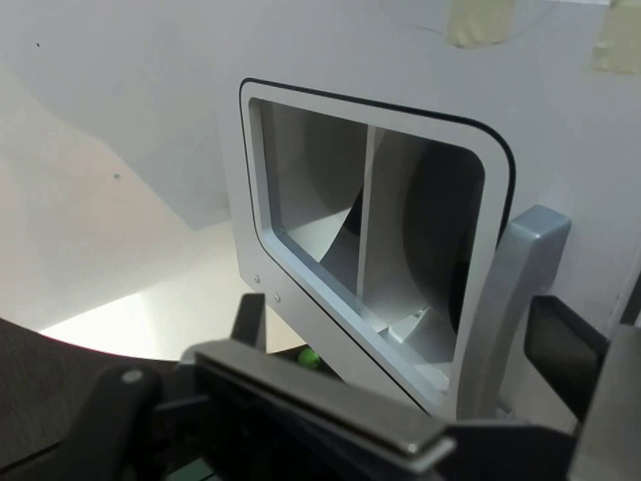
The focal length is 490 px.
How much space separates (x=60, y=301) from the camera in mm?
425

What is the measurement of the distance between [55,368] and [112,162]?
3.764ft

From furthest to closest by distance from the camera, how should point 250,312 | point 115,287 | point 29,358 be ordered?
point 29,358, point 115,287, point 250,312

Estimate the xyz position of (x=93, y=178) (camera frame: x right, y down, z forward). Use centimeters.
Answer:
(-18.5, -5.1, 39.3)

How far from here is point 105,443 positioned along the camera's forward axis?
89 millimetres

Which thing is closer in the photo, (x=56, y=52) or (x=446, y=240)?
(x=446, y=240)

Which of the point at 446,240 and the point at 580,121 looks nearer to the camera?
the point at 580,121

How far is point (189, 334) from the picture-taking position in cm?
53.2

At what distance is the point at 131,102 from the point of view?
38.3 centimetres

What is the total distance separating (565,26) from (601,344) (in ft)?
0.315

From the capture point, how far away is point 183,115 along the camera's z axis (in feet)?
1.357

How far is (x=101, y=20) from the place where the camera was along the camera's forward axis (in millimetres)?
344

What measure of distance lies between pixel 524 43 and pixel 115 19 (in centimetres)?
29.8

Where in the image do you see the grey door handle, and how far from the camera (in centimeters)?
(517, 288), 16.5 centimeters

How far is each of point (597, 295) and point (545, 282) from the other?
0.054 feet

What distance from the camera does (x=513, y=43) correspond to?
168 mm

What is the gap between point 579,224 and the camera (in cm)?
16.6

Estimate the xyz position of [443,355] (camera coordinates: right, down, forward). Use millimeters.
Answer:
(89, 84, 359)
